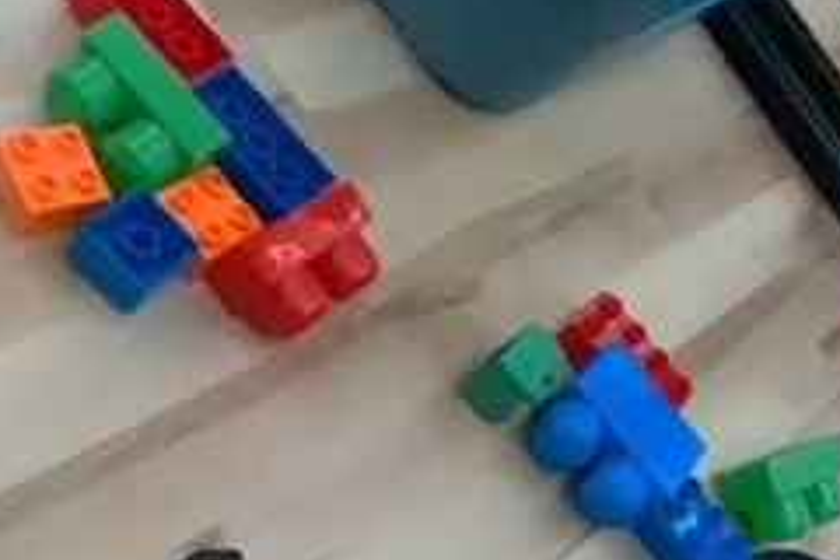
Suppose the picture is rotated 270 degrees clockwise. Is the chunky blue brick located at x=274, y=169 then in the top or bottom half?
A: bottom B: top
A
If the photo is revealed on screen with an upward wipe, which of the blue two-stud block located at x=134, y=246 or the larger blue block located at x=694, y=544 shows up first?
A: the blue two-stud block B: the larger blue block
B
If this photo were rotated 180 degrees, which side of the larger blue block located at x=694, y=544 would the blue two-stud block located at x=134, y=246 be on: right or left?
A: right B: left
A
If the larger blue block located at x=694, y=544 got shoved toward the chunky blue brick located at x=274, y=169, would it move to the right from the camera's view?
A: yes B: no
B
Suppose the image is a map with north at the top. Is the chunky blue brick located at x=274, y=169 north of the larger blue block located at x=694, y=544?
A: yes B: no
A
